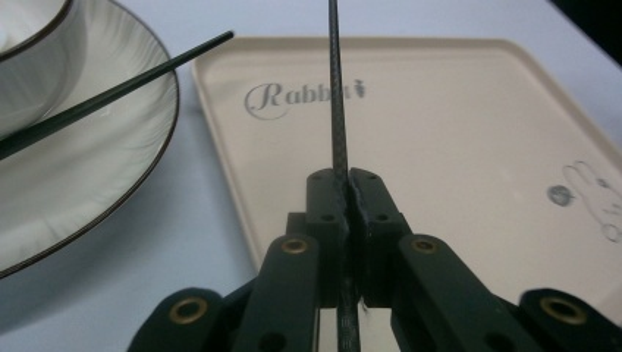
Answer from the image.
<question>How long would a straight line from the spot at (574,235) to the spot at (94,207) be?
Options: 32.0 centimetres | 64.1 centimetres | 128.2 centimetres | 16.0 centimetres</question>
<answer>32.0 centimetres</answer>
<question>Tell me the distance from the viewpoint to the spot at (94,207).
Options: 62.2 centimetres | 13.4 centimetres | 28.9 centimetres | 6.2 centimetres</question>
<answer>13.4 centimetres</answer>
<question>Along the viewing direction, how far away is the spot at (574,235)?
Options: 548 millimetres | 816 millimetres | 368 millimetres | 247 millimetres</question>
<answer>247 millimetres</answer>
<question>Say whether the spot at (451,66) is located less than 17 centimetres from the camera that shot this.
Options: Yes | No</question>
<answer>No</answer>
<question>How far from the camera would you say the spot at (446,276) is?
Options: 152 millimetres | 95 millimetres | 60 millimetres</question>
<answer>60 millimetres</answer>
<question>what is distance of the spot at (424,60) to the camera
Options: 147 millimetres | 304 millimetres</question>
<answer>304 millimetres</answer>
